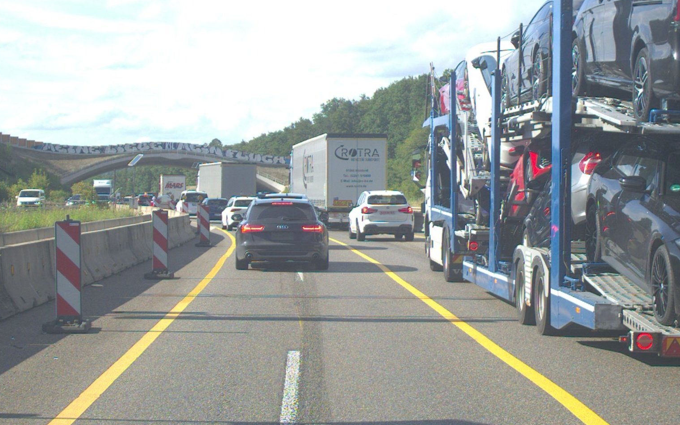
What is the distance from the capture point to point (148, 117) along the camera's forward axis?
1689cm

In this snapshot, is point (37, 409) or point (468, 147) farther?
point (468, 147)

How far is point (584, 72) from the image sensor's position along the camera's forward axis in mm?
14778

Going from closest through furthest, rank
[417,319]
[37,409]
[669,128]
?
[37,409]
[669,128]
[417,319]

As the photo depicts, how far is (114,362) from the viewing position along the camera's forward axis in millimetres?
13579

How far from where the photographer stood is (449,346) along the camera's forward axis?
15.2m

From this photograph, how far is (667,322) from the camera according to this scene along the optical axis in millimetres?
12222

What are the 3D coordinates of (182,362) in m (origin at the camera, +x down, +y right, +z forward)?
(1.33, -1.41, 13.66)

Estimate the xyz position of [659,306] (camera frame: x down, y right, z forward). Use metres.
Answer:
(0.80, 2.73, 13.08)

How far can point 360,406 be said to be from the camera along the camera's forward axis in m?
10.9

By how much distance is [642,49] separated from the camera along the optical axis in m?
15.1

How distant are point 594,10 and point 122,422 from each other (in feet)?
23.0

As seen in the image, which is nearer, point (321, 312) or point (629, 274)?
point (629, 274)

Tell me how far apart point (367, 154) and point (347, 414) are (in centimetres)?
5281

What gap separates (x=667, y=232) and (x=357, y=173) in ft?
165

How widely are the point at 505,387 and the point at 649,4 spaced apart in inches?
181

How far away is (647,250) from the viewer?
14.8 meters

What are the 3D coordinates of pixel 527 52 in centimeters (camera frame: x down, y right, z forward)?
(-256, 301, 2464)

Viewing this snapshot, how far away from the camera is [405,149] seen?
63288 mm

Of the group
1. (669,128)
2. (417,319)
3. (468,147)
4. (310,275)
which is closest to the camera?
(669,128)

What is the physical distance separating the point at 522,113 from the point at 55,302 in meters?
6.63

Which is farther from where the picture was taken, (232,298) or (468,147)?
(468,147)

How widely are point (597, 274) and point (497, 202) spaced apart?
9.39 metres
